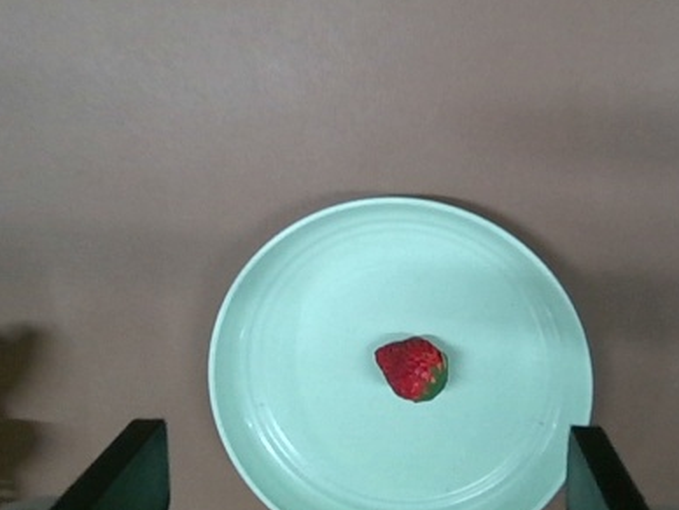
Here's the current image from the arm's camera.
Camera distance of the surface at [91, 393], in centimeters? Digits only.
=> 41.7
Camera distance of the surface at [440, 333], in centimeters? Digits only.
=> 36.3
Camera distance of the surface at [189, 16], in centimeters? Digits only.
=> 35.5
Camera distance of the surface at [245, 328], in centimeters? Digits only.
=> 37.3
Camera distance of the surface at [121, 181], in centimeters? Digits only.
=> 38.3
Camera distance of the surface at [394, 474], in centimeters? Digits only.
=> 38.5
